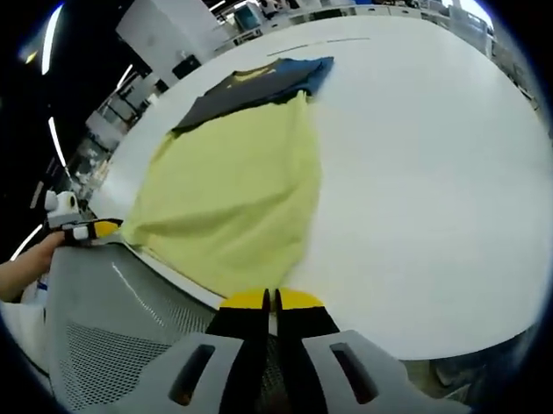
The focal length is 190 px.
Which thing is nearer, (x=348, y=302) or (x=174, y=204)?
(x=348, y=302)

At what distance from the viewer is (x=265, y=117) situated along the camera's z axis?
0.728 ft

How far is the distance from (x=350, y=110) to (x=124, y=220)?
1.477ft

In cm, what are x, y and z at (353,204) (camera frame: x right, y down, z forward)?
(5.6, -0.2, 12.7)

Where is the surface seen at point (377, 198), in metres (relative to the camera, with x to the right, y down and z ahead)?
(0.073, -0.006, 0.121)

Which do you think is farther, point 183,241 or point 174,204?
point 174,204

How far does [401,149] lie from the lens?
0.127 metres

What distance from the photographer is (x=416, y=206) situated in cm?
10.4

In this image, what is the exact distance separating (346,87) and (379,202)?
0.173m

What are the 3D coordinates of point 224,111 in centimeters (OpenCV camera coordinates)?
(-8.9, -16.4, 28.2)

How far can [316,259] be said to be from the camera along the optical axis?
12.1cm

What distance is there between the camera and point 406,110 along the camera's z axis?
14.1 centimetres

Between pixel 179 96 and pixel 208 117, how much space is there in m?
0.551

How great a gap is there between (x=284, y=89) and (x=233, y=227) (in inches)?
7.90

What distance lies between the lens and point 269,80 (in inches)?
10.90

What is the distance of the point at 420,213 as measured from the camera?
0.101m

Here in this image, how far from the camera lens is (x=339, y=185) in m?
0.139

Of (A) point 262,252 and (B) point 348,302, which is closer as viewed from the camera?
(B) point 348,302

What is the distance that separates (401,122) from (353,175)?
0.085m

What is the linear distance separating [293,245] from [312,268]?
0.021m

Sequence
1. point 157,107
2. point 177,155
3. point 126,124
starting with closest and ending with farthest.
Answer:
point 177,155, point 157,107, point 126,124

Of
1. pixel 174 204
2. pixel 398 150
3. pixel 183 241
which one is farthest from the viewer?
pixel 174 204

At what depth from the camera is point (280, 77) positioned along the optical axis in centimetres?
26.5
